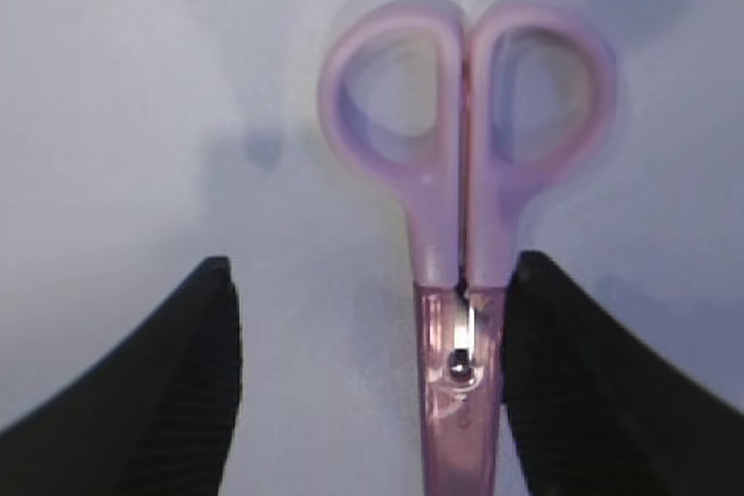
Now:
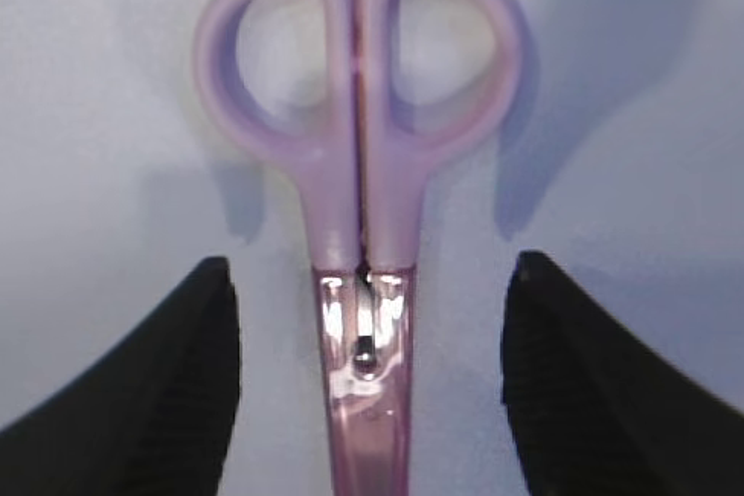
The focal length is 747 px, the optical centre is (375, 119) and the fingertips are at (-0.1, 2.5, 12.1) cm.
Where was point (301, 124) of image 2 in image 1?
[412, 153]
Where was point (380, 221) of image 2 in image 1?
[478, 243]
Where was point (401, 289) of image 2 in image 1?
[494, 306]
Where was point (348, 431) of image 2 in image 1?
[440, 436]
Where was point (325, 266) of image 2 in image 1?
[427, 283]
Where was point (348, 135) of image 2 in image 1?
[454, 164]
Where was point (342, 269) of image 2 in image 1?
[442, 286]
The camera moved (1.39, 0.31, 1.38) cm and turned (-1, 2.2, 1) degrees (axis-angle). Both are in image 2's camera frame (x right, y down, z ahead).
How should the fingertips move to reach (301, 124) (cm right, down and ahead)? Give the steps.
Match in image 1: (412, 153)
Lens distortion: small
With the camera's turn undone = (412, 153) rotated by (1, -2.2, -1) degrees = (384, 140)
Disparity in x = 384 − 301 = 83 px
Pixels from centre = 384 − 375 = 9 px
Depth = (focal length × move right − pixels from centre × move ahead) / disparity = (747 × 1.39 − 9 × 1.38) / 83 = (1038.33 − 12.42) / 83 = 1025.91 / 83 = 12.4 cm
Right of the camera = (x − centre x) × depth / focal length = (301 − 375) × 12.4 / 747 = -1.2 cm
Down from the camera = (y − centre y) × depth / focal length = (124 − 119) × 12.4 / 747 = 0.1 cm
From the fingertips = (right, down, depth) − fingertips = (-1.2, 0.1, 12.4) − (-0.1, 2.5, 12.1) = (-1.1, -2.4, 0.3) cm
Between the fingers? no
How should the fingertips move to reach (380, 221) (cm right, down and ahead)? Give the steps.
Match in image 1: (478, 243)
Lens distortion: small
With the camera's turn undone = (478, 243) rotated by (1, -2.2, -1) degrees = (451, 228)
Disparity in x = 451 − 380 = 71 px
Pixels from centre = 451 − 375 = 76 px
Depth = (focal length × move right − pixels from centre × move ahead) / disparity = (747 × 1.39 − 76 × 1.38) / 71 = (1038.33 − 104.88) / 71 = 933.45 / 71 = 13.1 cm
Right of the camera = (x − centre x) × depth / focal length = (380 − 375) × 13.1 / 747 = 0.1 cm
Down from the camera = (y − centre y) × depth / focal length = (221 − 119) × 13.1 / 747 = 1.8 cm
From the fingertips = (right, down, depth) − fingertips = (0.1, 1.8, 13.1) − (-0.1, 2.5, 12.1) = (0.2, -0.7, 1.0) cm
Between the fingers? maybe
